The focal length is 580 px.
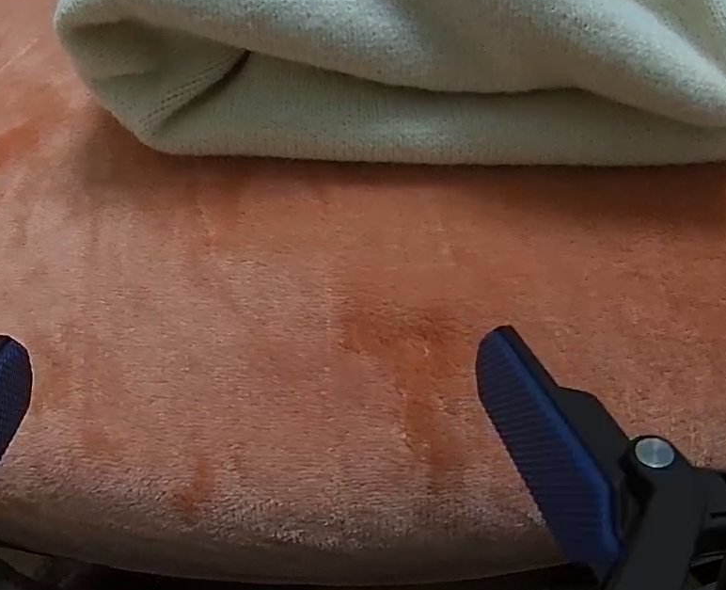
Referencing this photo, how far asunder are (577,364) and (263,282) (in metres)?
0.09

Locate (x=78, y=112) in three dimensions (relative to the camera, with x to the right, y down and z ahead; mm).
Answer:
(-106, -66, 190)

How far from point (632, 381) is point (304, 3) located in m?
0.14

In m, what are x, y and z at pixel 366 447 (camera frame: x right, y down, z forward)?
(0.002, 0.038, 0.141)

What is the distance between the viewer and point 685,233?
17.4cm

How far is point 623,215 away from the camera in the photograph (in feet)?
0.58

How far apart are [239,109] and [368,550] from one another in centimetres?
13.4

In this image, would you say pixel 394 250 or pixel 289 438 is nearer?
pixel 289 438

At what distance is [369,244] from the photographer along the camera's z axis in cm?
16.8

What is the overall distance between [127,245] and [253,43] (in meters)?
0.07

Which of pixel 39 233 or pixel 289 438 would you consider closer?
pixel 289 438

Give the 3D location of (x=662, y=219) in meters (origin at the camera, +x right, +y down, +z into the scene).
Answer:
(0.102, -0.020, 0.176)

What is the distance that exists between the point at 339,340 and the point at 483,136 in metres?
0.08

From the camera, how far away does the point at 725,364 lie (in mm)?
154

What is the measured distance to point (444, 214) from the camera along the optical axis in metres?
0.17

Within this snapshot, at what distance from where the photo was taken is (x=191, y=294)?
15.7 cm

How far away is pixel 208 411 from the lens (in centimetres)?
14.3

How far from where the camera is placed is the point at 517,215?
0.17m

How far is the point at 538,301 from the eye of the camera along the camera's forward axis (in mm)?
162

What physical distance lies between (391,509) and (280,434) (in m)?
0.03

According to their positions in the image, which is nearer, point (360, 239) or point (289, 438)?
point (289, 438)
